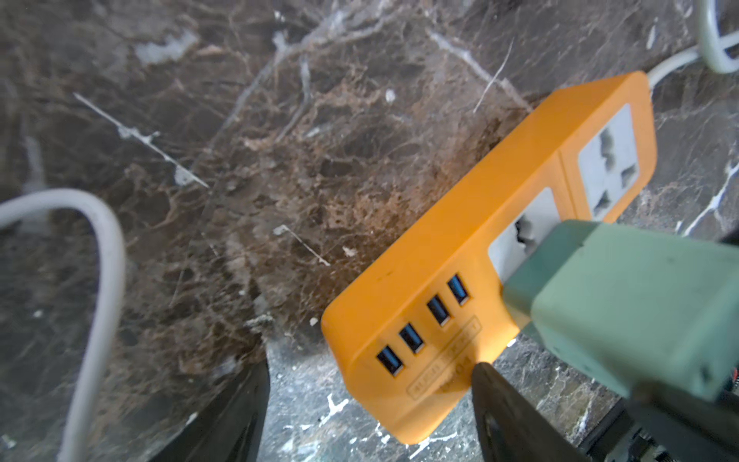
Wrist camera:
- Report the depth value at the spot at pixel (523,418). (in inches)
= 2.6
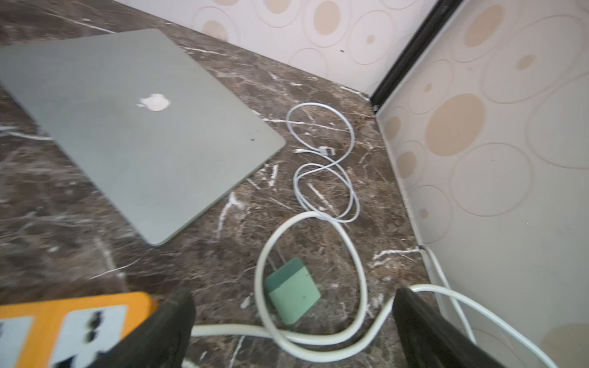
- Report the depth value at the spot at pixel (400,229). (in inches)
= 12.8
